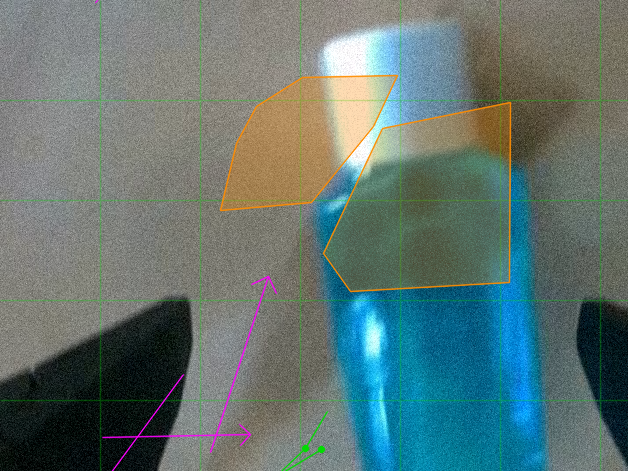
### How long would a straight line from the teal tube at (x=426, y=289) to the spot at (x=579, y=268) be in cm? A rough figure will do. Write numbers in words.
Four centimetres

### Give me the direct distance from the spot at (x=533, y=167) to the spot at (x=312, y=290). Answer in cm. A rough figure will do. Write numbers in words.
Five centimetres

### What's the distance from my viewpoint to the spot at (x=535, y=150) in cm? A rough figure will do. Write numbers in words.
Eleven centimetres

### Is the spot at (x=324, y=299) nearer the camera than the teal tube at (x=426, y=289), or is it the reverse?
The teal tube at (x=426, y=289)

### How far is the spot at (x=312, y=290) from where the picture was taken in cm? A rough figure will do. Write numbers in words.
Twelve centimetres

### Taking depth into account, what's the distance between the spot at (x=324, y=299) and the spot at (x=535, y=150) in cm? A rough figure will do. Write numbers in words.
Five centimetres

